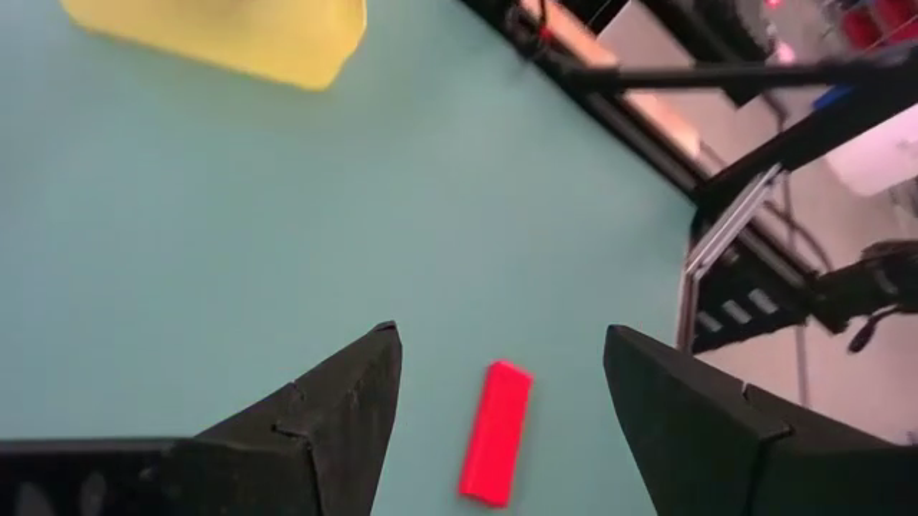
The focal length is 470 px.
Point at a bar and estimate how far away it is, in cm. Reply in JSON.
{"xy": [494, 429], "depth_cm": 30.2}
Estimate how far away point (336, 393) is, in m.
0.07
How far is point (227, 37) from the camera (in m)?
0.31
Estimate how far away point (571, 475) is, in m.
0.33
